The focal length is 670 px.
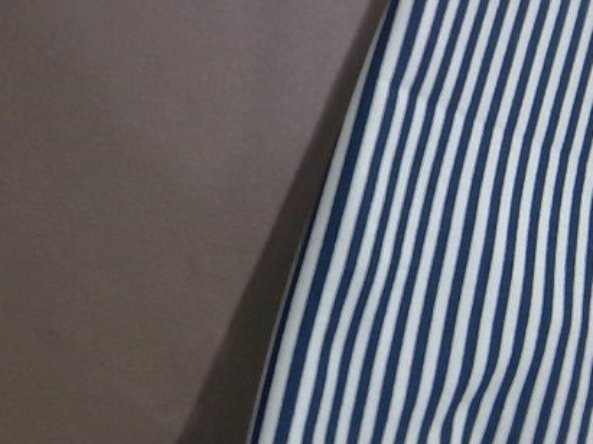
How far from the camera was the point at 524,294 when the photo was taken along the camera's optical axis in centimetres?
18.4

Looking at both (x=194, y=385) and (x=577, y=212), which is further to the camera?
(x=577, y=212)

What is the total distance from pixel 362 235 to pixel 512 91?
5.7cm

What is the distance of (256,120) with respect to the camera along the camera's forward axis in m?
0.162

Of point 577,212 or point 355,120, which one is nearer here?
point 355,120

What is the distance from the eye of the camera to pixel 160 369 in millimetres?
161

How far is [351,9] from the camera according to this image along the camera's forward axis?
0.167 m

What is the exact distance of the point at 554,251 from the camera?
18.8 centimetres

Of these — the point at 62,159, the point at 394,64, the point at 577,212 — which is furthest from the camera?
the point at 577,212

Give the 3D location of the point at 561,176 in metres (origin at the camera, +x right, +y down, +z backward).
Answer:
(0.072, -0.013, -0.188)

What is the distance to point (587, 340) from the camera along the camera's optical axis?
0.192 m

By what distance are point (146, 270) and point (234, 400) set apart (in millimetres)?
40

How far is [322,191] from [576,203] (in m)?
0.074

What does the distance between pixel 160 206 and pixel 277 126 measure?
0.114ft

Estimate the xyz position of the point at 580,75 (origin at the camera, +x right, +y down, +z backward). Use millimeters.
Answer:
(78, -40, -188)

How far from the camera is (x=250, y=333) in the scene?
0.550 feet

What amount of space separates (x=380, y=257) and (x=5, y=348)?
91 millimetres

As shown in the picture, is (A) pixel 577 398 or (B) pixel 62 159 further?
(A) pixel 577 398

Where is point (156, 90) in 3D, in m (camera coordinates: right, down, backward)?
(-0.033, -0.031, -0.153)

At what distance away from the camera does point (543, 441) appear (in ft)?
0.618

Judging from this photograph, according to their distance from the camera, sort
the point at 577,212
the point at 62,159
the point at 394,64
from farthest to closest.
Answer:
1. the point at 577,212
2. the point at 394,64
3. the point at 62,159

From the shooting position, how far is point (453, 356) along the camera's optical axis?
17.8cm
